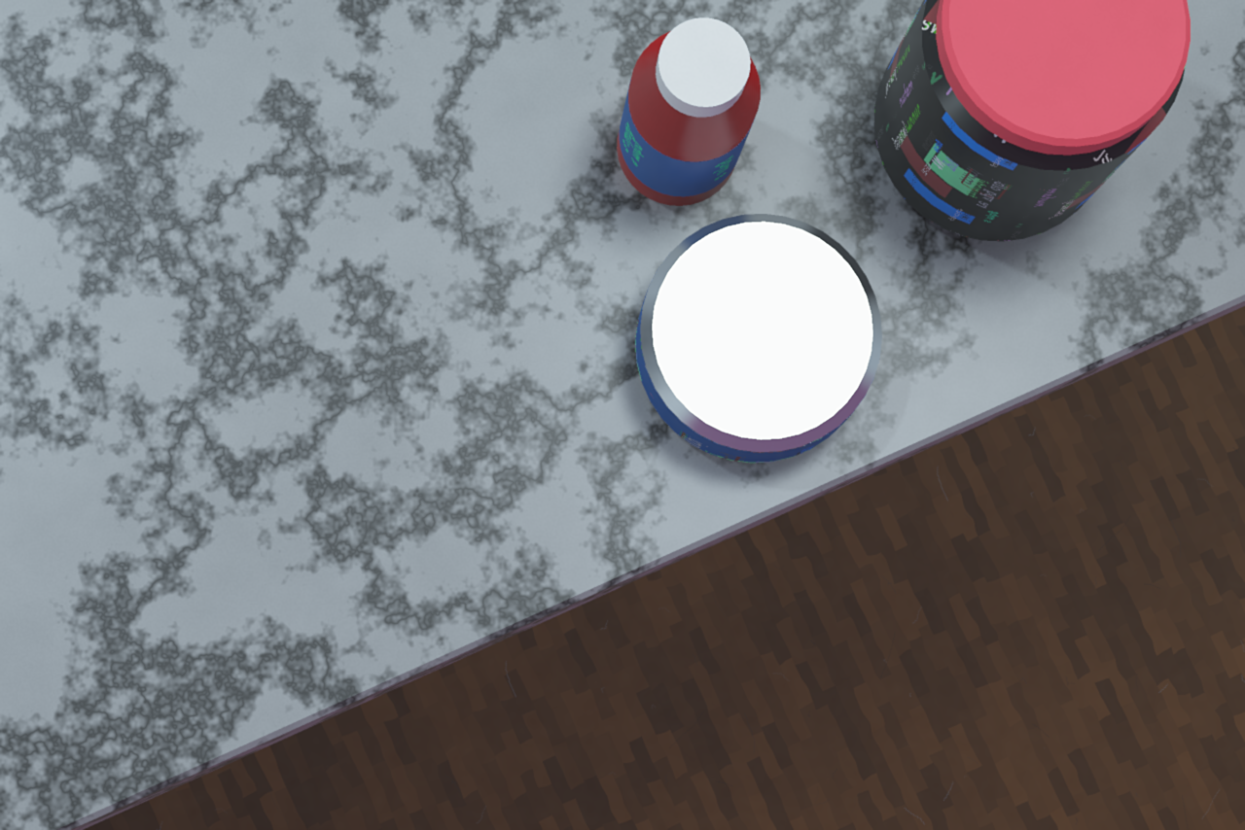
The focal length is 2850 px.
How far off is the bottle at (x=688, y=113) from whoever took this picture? 36.9 inches.
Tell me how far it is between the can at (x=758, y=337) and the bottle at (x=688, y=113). 3.7 inches.
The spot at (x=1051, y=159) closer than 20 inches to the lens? Nope.
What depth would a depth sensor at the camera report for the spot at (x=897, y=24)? 41.3 inches.
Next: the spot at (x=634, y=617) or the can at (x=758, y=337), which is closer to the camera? The can at (x=758, y=337).
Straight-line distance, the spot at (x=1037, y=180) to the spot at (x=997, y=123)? 1.5 inches.
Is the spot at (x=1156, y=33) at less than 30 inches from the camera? Nope.
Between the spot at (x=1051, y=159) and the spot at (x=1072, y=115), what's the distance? 0.8 inches.
